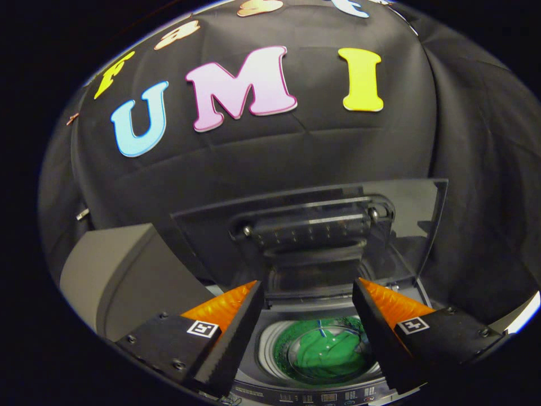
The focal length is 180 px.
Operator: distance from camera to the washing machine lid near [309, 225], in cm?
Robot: 20.6 cm
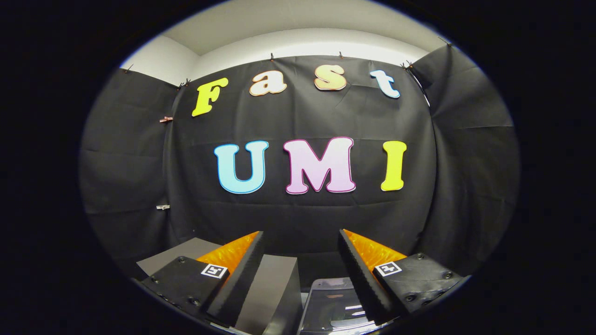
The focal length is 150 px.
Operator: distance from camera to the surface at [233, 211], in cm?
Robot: 79.4 cm
